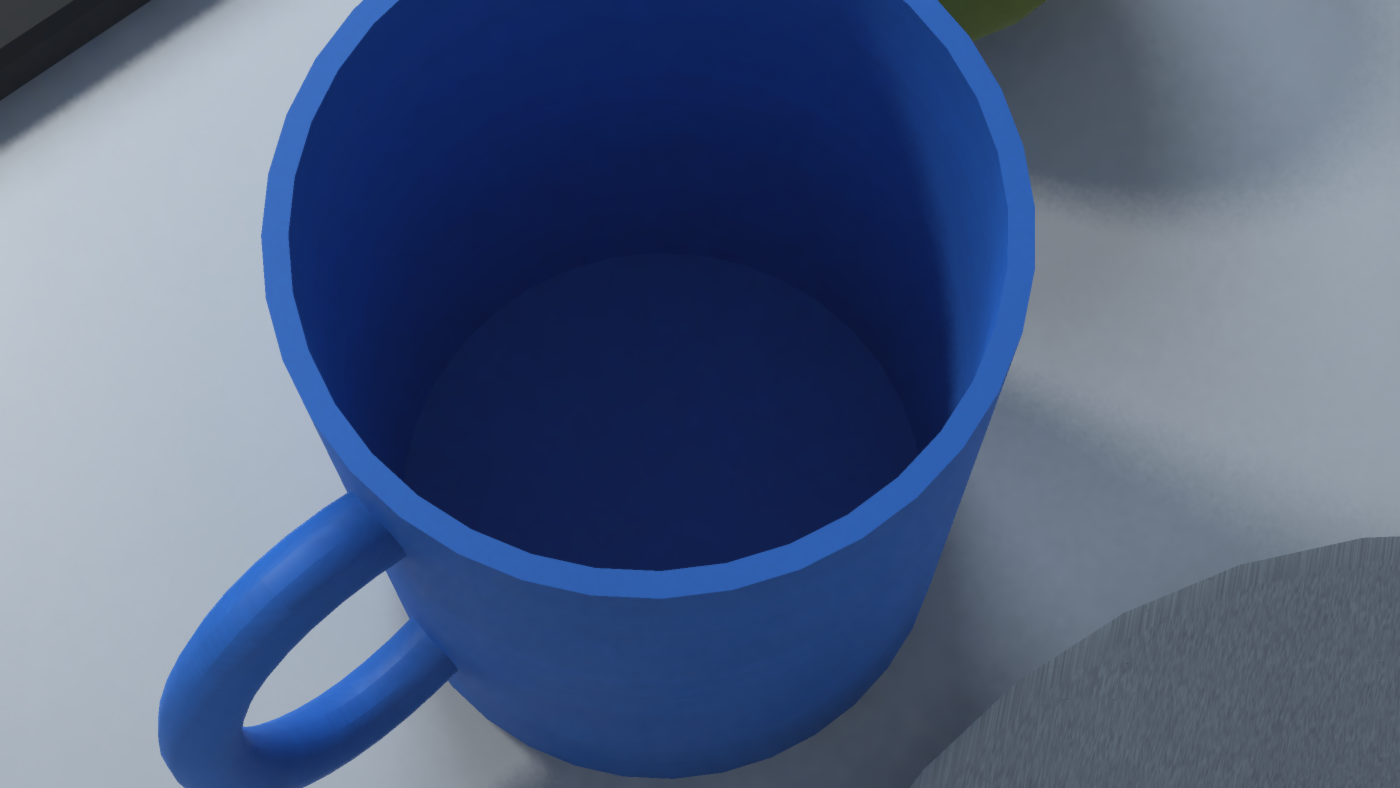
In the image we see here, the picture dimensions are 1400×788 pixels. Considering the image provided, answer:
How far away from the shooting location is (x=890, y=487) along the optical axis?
10.17 inches

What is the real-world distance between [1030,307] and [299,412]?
116 millimetres

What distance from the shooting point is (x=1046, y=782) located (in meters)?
0.346

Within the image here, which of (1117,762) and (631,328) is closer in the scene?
(1117,762)

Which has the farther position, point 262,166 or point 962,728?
point 262,166

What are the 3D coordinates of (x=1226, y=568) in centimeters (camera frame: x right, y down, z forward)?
(8.1, 2.7, 37.1)

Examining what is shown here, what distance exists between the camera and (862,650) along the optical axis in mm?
323

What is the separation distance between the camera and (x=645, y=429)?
374 millimetres

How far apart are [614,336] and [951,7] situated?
0.073 meters

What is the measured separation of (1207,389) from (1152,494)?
0.020 meters

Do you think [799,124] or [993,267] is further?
[799,124]

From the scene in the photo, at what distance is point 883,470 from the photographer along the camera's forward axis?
37.2cm

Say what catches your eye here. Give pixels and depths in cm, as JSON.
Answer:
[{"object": "mug", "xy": [622, 371], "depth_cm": 37.7}]

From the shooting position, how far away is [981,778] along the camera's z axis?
0.345 m

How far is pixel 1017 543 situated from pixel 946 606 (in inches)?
0.59

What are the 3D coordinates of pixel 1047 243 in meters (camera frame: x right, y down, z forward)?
(0.056, -0.024, 0.388)

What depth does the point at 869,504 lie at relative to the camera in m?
0.258

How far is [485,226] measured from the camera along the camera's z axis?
34.9 centimetres
